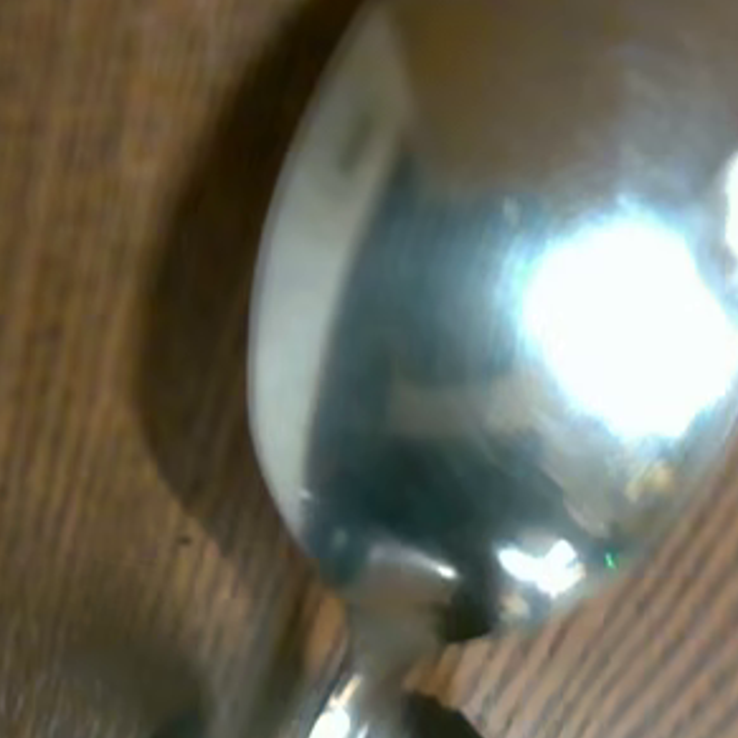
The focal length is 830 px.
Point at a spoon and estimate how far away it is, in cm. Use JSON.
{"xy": [536, 216], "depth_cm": 6.3}
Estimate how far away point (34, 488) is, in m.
0.081
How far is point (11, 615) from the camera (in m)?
0.088
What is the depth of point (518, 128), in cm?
6.2
